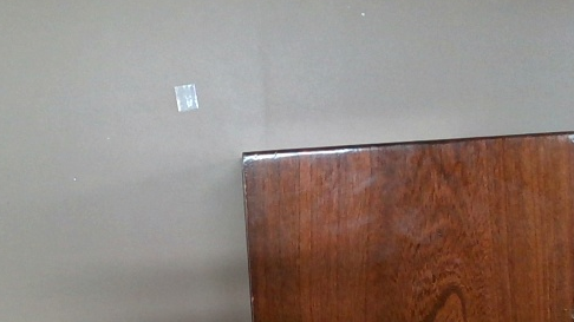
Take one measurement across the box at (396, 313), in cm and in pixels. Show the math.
Real size ≈ 25.1 cm
Edge pixels: (253, 315), (573, 311)
Apparent size = √((573 − 253)² + (315 − 311)²) = 320 px
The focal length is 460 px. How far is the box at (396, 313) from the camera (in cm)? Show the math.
Depth = focal length × real size ÷ apparent size = 460 × 25.1 ÷ 320 = 36.1 cm
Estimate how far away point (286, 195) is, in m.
0.34
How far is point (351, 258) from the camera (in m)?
0.35
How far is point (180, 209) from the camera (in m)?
0.55
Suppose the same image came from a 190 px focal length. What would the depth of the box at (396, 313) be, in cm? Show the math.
Depth = focal length × real size ÷ apparent size = 190 × 25.1 ÷ 320 = 14.9 cm
